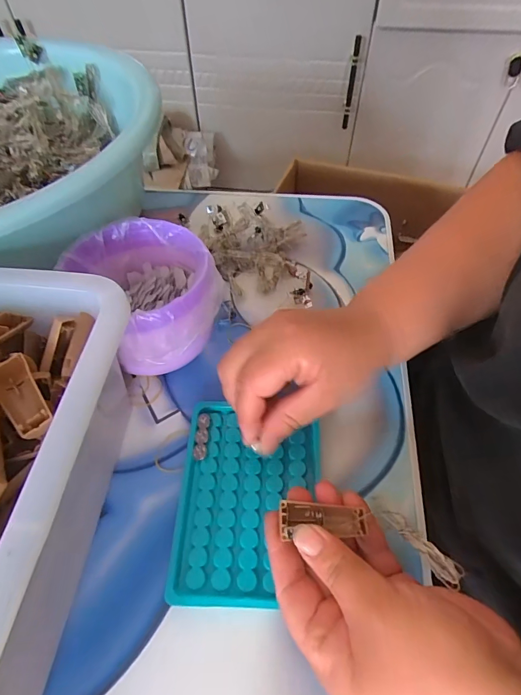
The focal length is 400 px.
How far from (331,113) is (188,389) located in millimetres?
872

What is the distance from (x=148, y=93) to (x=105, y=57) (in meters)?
0.07

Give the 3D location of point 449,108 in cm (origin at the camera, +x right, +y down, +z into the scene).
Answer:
(42.3, -53.3, 88.8)

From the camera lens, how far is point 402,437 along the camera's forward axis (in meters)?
0.29

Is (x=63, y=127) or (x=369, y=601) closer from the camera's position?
(x=369, y=601)

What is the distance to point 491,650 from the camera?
0.16 meters

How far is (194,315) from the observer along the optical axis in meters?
0.28

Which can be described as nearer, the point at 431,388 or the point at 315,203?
the point at 431,388

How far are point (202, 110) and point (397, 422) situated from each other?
95.3 centimetres

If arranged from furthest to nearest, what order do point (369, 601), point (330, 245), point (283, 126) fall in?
point (283, 126) → point (330, 245) → point (369, 601)

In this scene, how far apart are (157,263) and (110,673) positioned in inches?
11.31

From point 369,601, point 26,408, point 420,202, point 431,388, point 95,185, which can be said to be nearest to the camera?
point 369,601

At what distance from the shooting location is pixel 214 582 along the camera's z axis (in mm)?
240

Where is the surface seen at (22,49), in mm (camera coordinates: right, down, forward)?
(-260, -325, 434)

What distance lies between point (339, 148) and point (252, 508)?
972 mm

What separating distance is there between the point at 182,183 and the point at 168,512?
2.767 feet

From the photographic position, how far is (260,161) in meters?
1.02

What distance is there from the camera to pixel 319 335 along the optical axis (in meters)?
0.23

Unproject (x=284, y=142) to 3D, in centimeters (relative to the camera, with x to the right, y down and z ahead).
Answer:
(6.0, -51.4, 99.4)

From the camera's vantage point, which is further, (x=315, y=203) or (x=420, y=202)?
(x=420, y=202)

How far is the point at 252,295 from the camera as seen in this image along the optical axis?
0.38 m

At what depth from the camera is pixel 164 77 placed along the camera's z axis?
91.8 cm

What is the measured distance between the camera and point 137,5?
3.313ft
